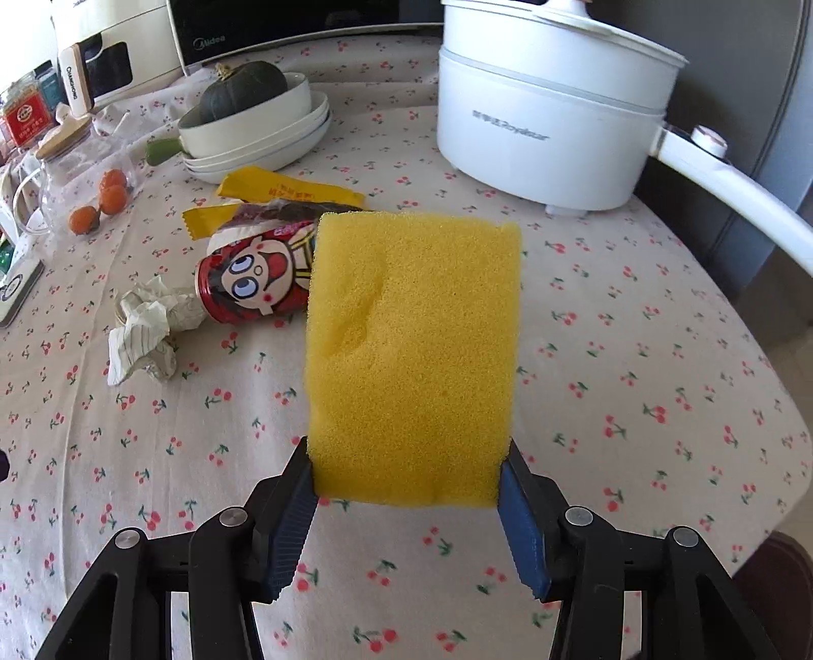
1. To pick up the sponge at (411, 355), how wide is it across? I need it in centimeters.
6 centimeters
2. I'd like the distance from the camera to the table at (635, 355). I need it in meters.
0.18 meters
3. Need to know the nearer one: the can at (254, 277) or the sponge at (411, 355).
the sponge
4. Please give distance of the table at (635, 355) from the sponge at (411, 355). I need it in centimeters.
16 centimeters
